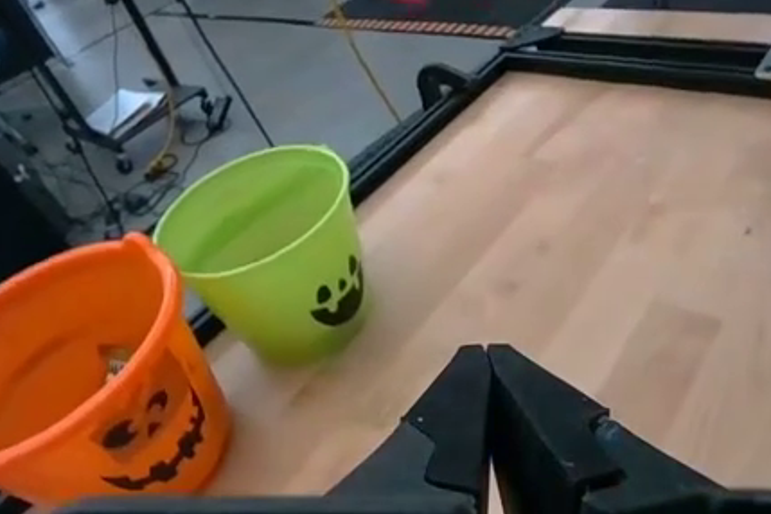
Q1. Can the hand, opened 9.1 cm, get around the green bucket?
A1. No.

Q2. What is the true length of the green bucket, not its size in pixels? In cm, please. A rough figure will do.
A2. 17 cm.

